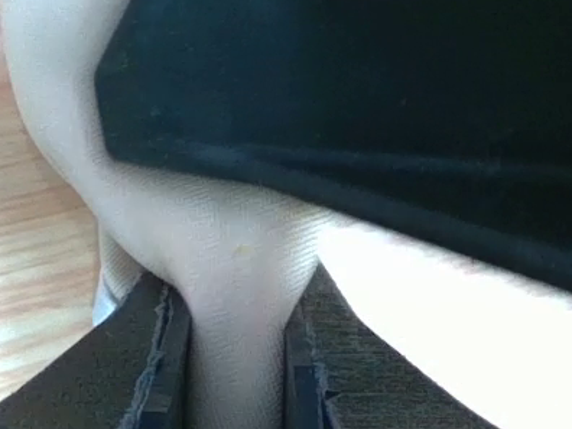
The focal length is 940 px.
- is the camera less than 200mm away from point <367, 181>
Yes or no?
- yes
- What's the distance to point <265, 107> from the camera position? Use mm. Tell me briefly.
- Looks like 106mm.
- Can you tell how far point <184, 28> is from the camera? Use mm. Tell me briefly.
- 111mm, roughly.
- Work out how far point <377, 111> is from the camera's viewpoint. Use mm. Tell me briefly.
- Roughly 95mm.
